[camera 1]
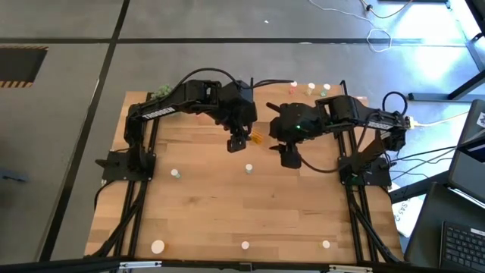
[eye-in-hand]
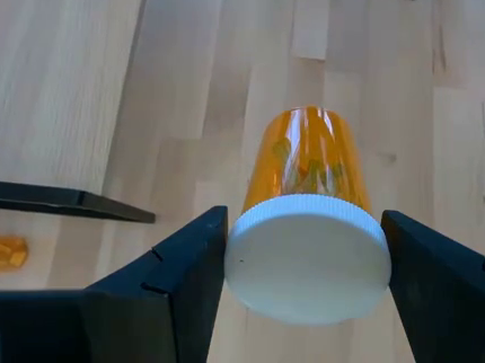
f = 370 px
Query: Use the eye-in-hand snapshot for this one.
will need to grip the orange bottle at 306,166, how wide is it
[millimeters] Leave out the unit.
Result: 36
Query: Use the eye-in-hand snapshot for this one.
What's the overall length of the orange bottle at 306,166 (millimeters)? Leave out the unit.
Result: 76
